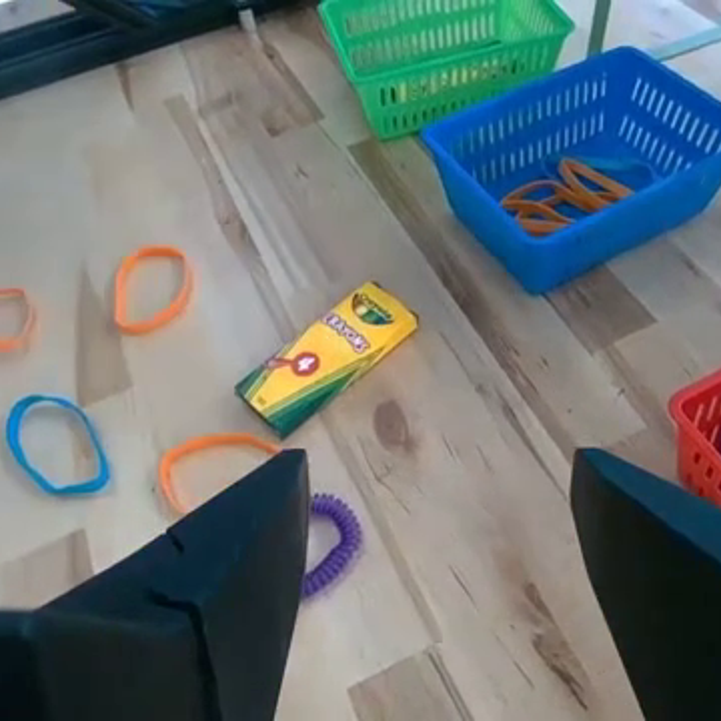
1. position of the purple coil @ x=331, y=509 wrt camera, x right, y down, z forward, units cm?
(-2.7, 6.9, 29.7)
